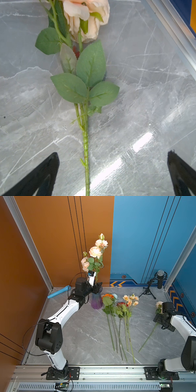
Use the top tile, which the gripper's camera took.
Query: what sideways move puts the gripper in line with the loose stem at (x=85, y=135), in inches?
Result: Approximately 1.5 inches left.
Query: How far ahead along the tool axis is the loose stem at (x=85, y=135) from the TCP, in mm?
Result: Roughly 50 millimetres ahead of the tips.
